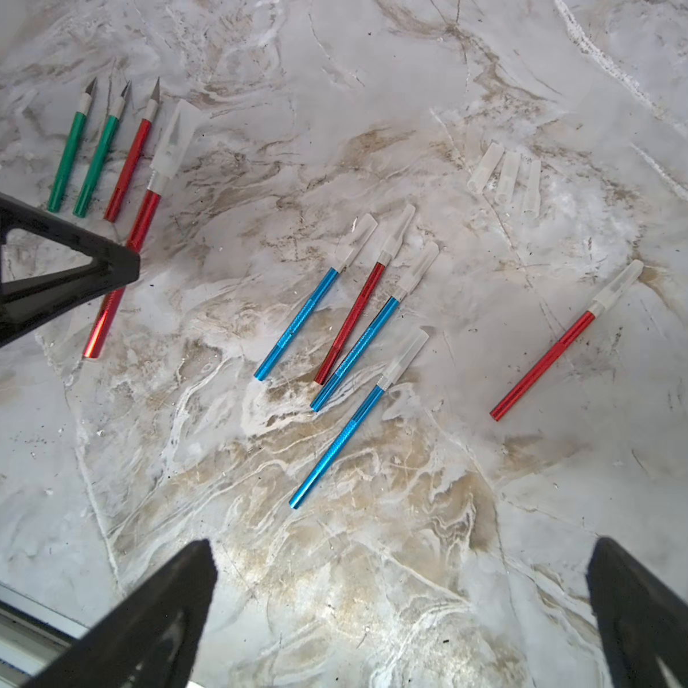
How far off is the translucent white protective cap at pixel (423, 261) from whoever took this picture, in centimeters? about 28.4 centimeters
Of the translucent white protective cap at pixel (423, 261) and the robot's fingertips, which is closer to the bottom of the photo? the robot's fingertips
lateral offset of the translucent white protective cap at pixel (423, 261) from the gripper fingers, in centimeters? right by 1.3 centimeters
